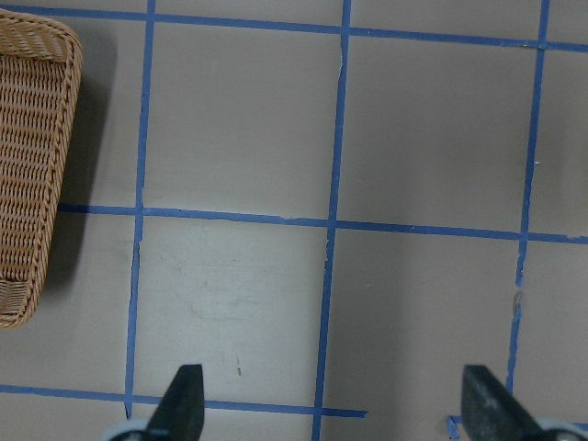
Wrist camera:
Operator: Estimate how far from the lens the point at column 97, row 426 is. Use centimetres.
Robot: 54.3 centimeters from the camera.
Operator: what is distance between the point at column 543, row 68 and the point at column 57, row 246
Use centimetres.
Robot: Roughly 64.8 centimeters in a straight line.
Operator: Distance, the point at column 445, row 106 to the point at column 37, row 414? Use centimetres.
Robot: roughly 64.9 centimeters
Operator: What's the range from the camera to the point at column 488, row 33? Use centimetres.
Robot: About 52.5 centimeters from the camera.
